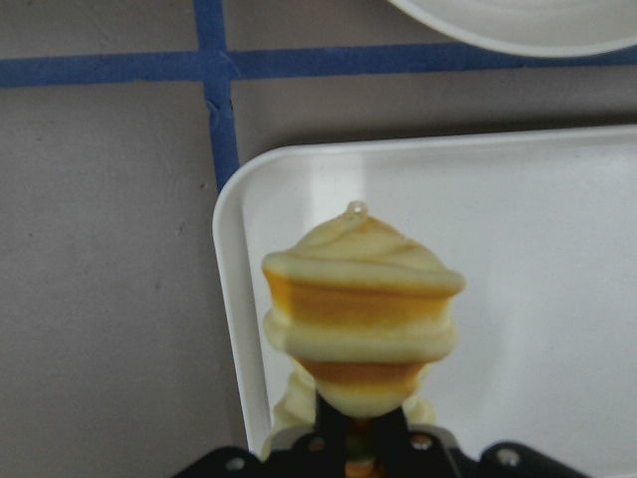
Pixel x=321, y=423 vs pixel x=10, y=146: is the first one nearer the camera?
Yep

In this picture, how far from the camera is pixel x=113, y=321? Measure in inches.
About 8.5 inches

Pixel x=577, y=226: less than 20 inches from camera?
Yep

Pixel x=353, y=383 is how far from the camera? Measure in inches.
About 4.7 inches

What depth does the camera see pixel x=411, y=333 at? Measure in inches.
About 4.7 inches

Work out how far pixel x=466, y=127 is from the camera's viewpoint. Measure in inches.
About 7.3 inches

